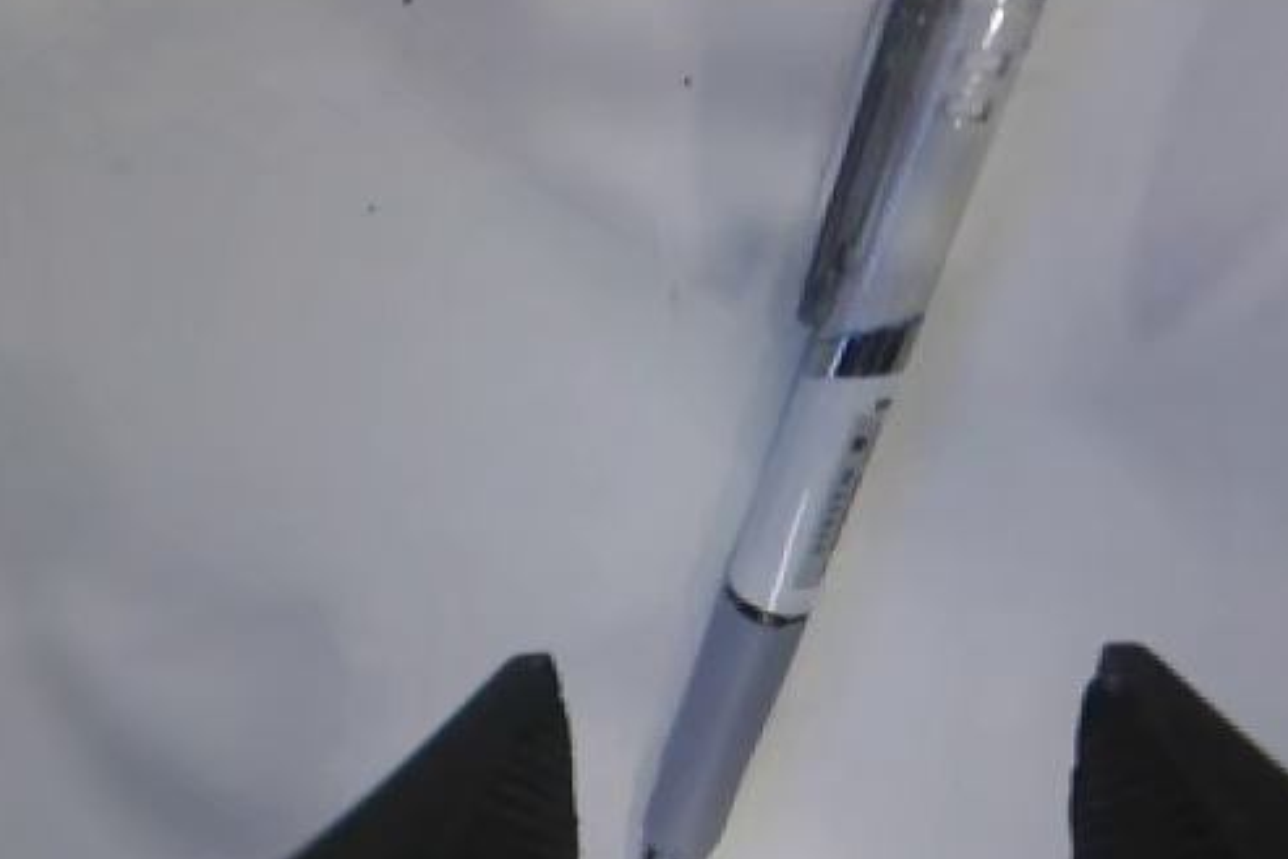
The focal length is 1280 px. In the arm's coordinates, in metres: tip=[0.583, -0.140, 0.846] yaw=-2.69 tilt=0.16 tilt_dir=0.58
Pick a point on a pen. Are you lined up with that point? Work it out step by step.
Pen: at (957, 11)
Going straight down, the gripper lands at: (858, 486)
Offset right in the picture ~ 0.009 m
Offset up in the picture ~ 0.055 m
Picture right, in the arm's axes = (cos(yaw), sin(yaw)) = (cos(-2.69), sin(-2.69)) = (-0.900, -0.436)
Picture up, in the arm's axes = (-sin(yaw), cos(yaw)) = (0.436, -0.900)
Move = offset right * picture right + offset up * picture up = 0.009 * (-0.900, -0.436) + 0.055 * (0.436, -0.900) = (0.016, -0.053) m
Goal = tip + move = (0.583, -0.140) + (0.016, -0.053) = (0.599, -0.193) m
Length of the move = sqrt(0.016**2 + (-0.053)**2) = 0.055 m
Lined up (within 0.02 m)? 0.055 >= 0.02, so no
